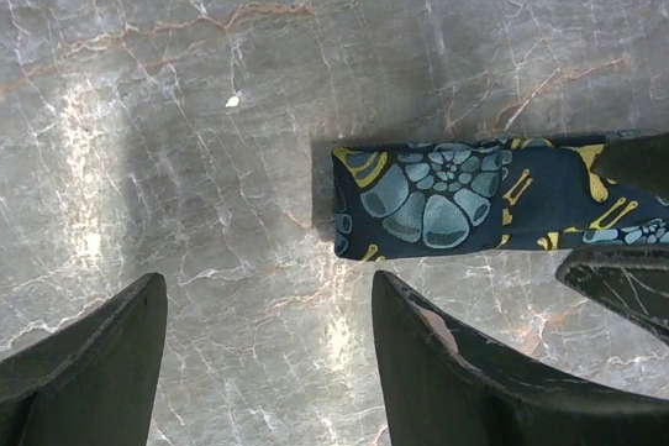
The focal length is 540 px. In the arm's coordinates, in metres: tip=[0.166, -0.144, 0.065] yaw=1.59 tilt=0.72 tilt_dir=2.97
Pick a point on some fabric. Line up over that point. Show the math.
Fabric: at (452, 198)
Where the gripper would land: (243, 241)
Gap right in the picture ~ 0.065 m
Gap up in the picture ~ 0.020 m
Picture right, in the arm's axes = (cos(yaw), sin(yaw)) = (cos(1.59), sin(1.59)) = (-0.019, 1.000)
Picture up, in the arm's axes = (-sin(yaw), cos(yaw)) = (-1.000, -0.019)
Move = gap right * picture right + gap up * picture up = 0.065 * (-0.019, 1.000) + 0.020 * (-1.000, -0.019) = (-0.021, 0.065) m
New position = tip + move = (0.166, -0.144) + (-0.021, 0.065) = (0.145, -0.079) m
Length of the move = sqrt((-0.021)**2 + 0.065**2) = 0.068 m
Lined up before the move (within 0.02 m)? 0.068 >= 0.02, so no
